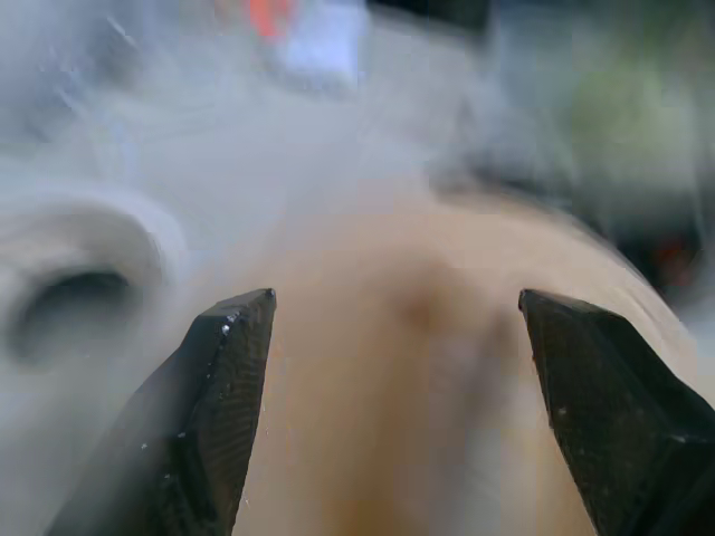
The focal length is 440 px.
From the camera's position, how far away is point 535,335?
0.316 feet

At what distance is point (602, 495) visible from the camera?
71 mm

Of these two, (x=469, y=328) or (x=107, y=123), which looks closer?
(x=469, y=328)

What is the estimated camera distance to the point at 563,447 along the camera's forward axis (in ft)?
0.279

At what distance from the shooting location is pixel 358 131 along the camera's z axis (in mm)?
451

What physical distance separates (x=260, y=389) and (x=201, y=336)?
0.075 ft

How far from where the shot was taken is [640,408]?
63mm

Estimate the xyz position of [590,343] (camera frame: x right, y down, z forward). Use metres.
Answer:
(0.040, 0.013, 0.075)

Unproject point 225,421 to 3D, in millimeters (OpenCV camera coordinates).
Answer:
(-21, 24, 69)

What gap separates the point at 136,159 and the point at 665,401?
0.437 m

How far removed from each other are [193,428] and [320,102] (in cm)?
46.1

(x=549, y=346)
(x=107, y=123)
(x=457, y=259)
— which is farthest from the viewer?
(x=107, y=123)

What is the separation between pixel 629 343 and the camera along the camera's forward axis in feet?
0.237

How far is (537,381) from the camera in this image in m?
0.104

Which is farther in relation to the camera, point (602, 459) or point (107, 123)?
point (107, 123)

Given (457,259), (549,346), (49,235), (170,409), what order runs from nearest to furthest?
1. (170,409)
2. (549,346)
3. (457,259)
4. (49,235)

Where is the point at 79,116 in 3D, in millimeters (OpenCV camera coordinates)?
(-272, -150, 426)

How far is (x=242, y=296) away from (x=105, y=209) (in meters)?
0.129

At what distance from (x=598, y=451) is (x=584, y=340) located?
19 millimetres

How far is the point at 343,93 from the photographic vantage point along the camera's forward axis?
486 mm

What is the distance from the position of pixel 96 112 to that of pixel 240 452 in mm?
467

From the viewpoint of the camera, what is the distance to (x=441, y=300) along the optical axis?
0.115m

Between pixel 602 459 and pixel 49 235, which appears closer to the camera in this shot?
pixel 602 459
